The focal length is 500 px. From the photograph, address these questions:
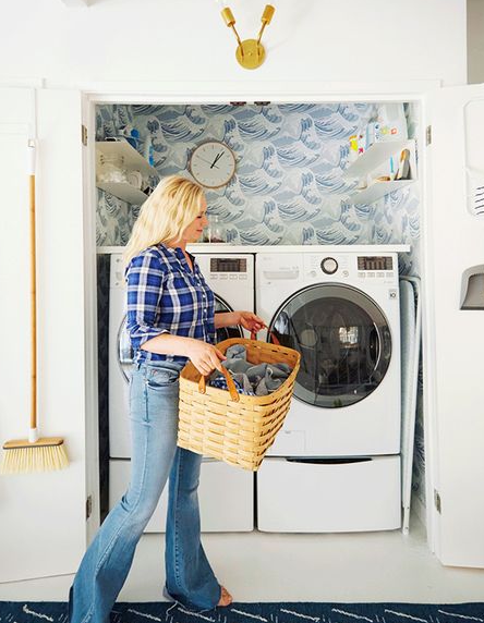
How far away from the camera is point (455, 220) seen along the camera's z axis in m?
2.03

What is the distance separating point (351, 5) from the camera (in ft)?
6.74

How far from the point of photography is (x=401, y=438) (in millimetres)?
2396

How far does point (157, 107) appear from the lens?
10.9ft

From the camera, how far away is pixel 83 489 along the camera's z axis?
2.01 meters

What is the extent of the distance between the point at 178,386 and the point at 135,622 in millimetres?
844

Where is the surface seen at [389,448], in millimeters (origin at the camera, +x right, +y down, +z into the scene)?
(683, 633, 2318)

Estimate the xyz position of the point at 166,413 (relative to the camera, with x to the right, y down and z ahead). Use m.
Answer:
(-0.24, 0.32, 1.56)

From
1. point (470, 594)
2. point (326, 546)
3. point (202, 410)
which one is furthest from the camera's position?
point (326, 546)

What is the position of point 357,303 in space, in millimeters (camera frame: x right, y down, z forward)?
(526, -37, 2290)

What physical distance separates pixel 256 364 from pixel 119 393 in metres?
0.81

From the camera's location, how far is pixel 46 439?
1977 mm

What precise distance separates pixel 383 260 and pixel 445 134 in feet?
1.92

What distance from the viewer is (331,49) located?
2.06 meters

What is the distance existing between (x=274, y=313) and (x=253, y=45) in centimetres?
113

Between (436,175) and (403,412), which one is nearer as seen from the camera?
(436,175)

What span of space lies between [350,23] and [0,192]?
5.14 ft

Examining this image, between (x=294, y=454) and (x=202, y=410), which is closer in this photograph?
(x=202, y=410)

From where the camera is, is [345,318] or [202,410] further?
[345,318]

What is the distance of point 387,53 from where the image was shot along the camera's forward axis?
81.2 inches

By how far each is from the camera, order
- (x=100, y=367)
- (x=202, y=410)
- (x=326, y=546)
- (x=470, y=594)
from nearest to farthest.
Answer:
(x=202, y=410)
(x=470, y=594)
(x=326, y=546)
(x=100, y=367)

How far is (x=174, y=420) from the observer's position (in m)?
1.58

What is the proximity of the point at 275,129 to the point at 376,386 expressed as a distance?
1918 mm
